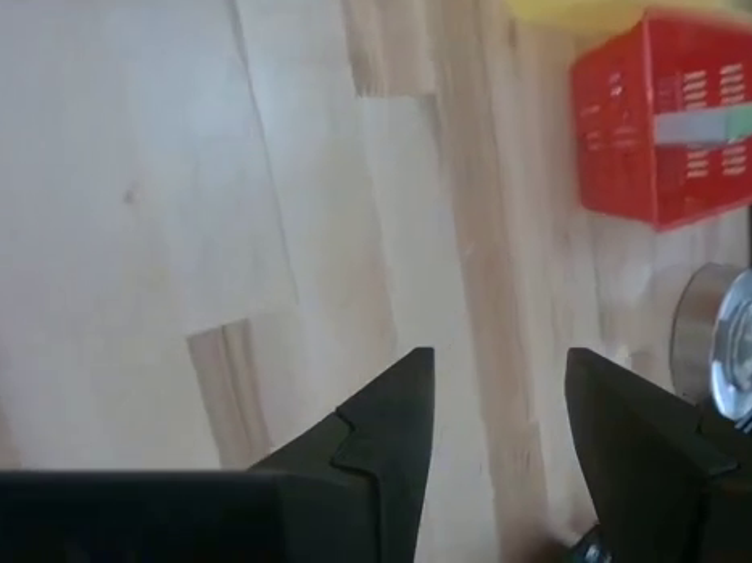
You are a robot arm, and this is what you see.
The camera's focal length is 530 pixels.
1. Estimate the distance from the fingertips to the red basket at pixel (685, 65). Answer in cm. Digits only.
34.7
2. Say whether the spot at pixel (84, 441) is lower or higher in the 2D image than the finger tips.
lower
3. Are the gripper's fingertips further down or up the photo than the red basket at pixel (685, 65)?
down
